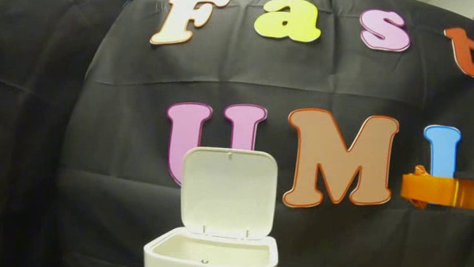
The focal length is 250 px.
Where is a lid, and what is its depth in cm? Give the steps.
Pixel: (228, 175)
Edge pixels: (181, 189), (275, 197)
Size in the image = √((275 - 181)² + (197 - 189)²) = 94 px
True size ≈ 18.8 cm
Distance from the camera = focal length · true size / size in the image = 250 · 18.8 / 94 = 50.0 cm
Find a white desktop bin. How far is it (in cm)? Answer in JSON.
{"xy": [221, 249], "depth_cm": 48.2}
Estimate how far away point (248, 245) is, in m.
0.475
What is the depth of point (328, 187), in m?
0.670
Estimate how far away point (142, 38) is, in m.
0.744
